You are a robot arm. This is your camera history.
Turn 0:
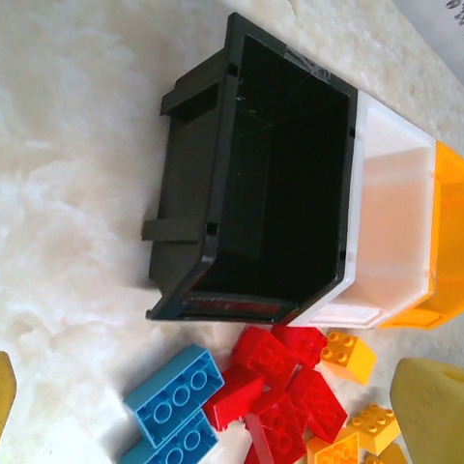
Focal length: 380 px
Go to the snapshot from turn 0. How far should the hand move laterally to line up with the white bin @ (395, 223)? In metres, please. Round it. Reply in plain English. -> 0.18 meters to the right to line up with the white bin @ (395, 223).
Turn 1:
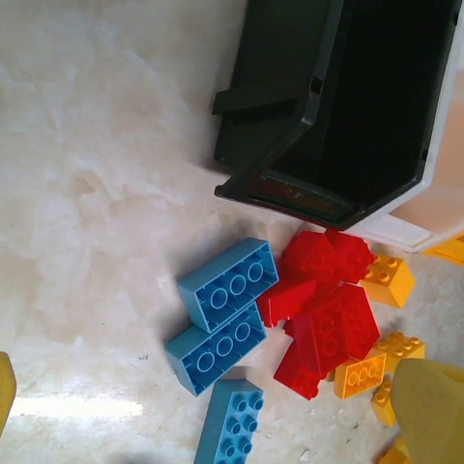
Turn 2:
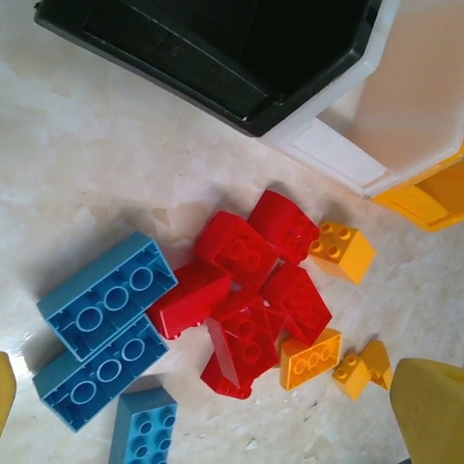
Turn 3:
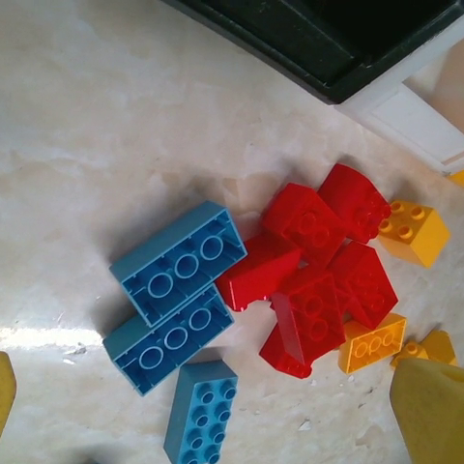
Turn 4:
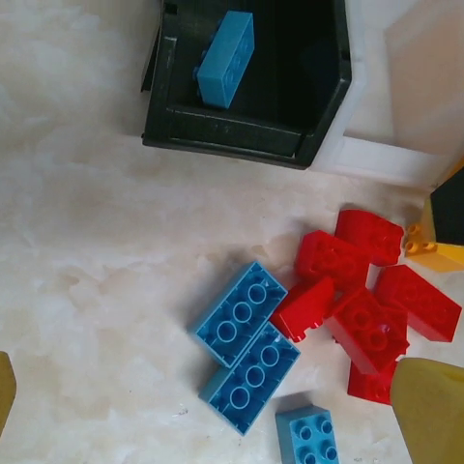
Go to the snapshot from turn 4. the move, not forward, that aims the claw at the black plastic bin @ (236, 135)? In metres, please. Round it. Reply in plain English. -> Shift it 0.02 meters to the right and 0.02 meters up.
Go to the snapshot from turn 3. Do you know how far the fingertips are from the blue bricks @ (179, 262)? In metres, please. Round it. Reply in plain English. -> Roughly 0.10 meters.
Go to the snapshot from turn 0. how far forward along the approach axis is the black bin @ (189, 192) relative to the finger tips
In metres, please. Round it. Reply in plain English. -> It's 0.14 meters.
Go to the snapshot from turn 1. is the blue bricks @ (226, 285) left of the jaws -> No
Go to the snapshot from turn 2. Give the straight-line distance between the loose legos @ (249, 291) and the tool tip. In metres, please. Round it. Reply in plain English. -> About 0.14 meters from the loose legos @ (249, 291).
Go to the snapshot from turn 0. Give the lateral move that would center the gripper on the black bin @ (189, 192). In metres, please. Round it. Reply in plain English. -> About 0.01 meters to the left.
